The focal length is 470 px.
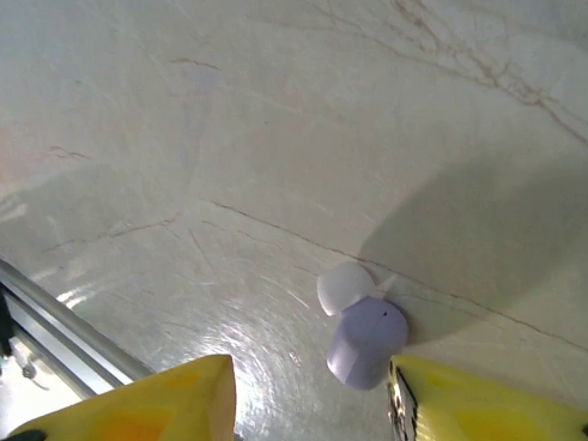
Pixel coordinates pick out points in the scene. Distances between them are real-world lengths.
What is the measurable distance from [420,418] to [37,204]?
0.688 ft

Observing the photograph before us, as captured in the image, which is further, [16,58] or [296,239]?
[16,58]

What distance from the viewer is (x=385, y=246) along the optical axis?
9.8 cm

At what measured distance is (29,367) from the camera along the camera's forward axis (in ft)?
1.120

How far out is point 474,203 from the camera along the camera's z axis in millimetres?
82

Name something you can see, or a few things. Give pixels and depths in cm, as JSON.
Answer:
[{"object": "pale marbled table", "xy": [285, 92], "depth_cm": 10.0}]

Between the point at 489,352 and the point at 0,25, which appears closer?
the point at 489,352

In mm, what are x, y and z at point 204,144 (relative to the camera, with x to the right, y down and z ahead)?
(-24, -20, 125)

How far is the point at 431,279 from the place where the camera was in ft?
0.307

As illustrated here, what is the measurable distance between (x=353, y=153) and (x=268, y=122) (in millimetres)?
23

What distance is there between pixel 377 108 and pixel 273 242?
0.048m

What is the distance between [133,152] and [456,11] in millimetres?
110

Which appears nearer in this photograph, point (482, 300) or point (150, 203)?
point (482, 300)

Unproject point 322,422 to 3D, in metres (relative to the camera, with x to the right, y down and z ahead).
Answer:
(0.008, 0.057, 0.136)

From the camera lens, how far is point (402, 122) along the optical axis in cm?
8.5

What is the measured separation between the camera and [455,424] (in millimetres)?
68

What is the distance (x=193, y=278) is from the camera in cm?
15.3

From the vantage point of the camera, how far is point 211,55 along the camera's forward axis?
11.1 cm
